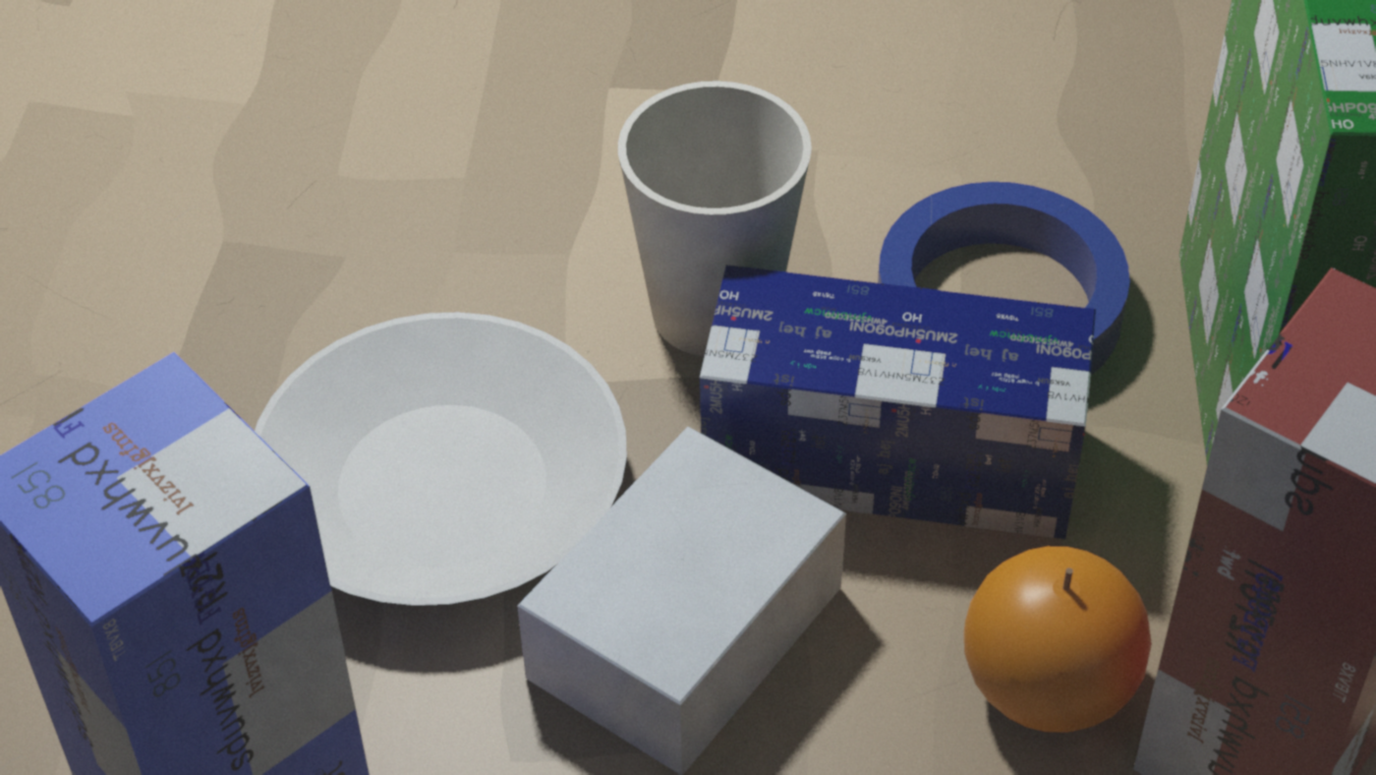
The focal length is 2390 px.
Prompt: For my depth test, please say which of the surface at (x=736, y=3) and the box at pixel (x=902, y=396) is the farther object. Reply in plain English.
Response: Checking the surface at (x=736, y=3) against the box at pixel (x=902, y=396), the farther from the camera turns out to be the surface at (x=736, y=3).

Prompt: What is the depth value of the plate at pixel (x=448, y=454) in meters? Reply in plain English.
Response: The plate at pixel (x=448, y=454) sits 0.944m from the camera.

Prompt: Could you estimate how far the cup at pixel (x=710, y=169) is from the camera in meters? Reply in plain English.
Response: The photo places the cup at pixel (x=710, y=169) at a depth of 0.979m.

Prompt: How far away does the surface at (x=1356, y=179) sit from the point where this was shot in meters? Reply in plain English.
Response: The photo places the surface at (x=1356, y=179) at a depth of 0.758m.

